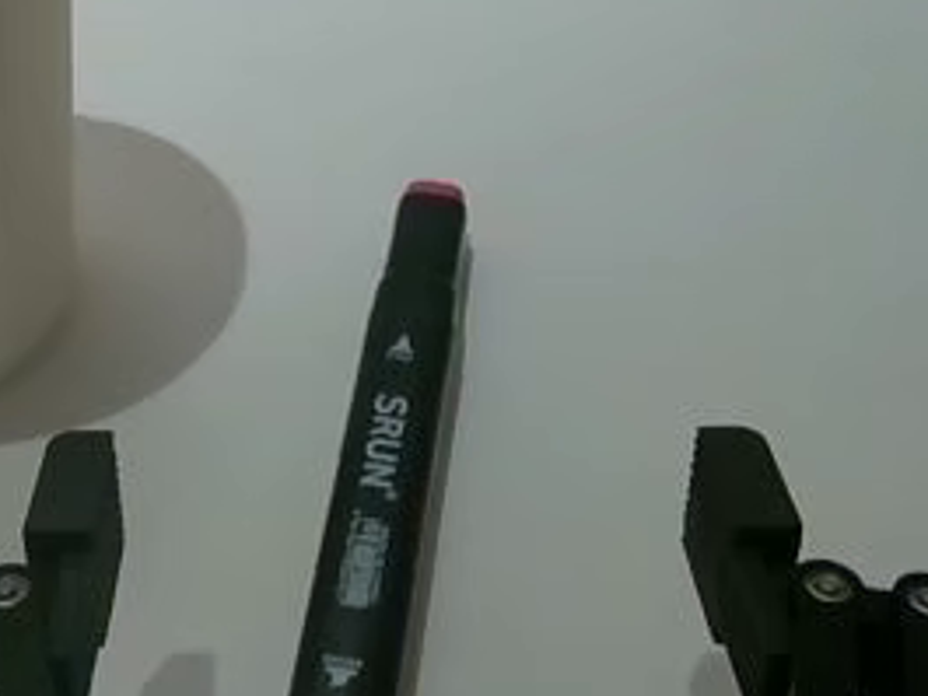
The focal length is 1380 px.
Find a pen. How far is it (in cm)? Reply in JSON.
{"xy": [362, 578], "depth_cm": 20.0}
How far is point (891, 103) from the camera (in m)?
0.317
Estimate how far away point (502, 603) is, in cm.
21.7
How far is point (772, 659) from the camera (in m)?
0.146
